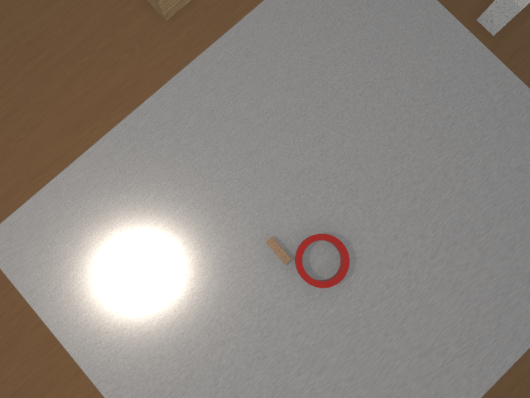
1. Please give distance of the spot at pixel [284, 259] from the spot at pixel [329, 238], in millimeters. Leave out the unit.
93
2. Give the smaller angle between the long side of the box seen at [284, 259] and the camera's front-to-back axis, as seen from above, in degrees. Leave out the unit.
40
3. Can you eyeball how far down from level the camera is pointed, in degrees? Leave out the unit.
83
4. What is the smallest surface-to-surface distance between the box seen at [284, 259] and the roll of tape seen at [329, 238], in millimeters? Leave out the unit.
6
